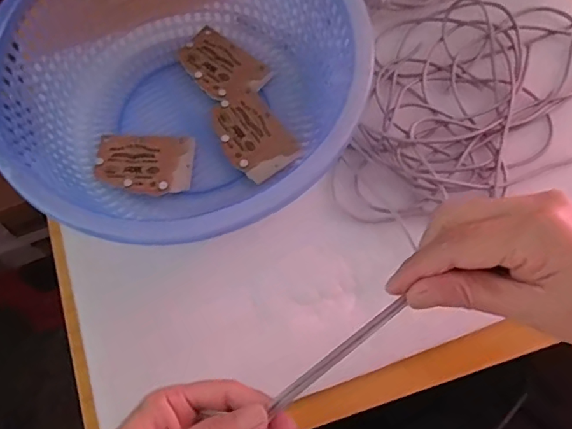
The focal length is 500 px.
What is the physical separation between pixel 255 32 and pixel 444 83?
0.621 ft

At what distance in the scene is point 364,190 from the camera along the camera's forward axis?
1.429 ft

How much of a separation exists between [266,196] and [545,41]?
329mm

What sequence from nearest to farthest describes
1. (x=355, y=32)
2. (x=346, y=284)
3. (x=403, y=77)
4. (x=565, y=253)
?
(x=565, y=253) < (x=355, y=32) < (x=346, y=284) < (x=403, y=77)

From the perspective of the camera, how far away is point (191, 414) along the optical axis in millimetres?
278

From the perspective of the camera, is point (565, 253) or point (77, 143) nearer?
point (565, 253)

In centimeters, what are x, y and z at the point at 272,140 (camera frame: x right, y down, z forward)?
(-1.3, -6.7, 44.8)

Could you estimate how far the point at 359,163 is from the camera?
1.449 feet

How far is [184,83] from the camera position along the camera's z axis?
499mm

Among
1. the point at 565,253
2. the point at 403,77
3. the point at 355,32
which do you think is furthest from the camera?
the point at 403,77

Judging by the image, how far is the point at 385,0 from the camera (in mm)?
495

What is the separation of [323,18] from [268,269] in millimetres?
214

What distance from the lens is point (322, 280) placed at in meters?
0.418

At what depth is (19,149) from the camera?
14.01 inches

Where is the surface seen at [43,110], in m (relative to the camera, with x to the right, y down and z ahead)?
(-0.213, -0.092, 0.422)

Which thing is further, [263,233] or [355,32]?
[263,233]

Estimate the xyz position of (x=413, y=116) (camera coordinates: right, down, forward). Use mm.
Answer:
(115, -89, 457)

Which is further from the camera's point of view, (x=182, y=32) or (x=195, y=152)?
(x=182, y=32)

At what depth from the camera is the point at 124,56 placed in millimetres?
488

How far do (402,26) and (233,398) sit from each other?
38.4 centimetres

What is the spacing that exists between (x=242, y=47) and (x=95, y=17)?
0.144m

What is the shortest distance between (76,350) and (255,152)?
229mm

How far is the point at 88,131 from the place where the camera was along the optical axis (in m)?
0.464
